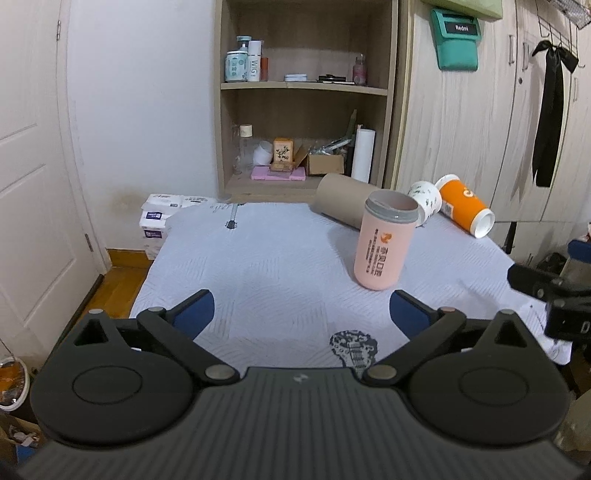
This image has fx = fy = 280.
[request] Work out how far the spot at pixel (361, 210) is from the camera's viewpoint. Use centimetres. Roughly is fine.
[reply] 43 centimetres
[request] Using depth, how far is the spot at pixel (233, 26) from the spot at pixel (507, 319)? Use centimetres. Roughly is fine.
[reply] 95 centimetres
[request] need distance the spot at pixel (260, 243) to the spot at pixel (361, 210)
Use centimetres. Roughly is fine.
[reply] 17 centimetres
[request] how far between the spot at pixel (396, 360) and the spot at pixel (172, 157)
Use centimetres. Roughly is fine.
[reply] 125 centimetres
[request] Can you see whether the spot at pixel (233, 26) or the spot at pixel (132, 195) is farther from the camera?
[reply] The spot at pixel (132, 195)
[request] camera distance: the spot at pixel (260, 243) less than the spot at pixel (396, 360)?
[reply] No
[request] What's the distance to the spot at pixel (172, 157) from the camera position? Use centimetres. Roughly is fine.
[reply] 110 centimetres
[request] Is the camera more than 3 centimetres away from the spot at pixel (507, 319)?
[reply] Yes
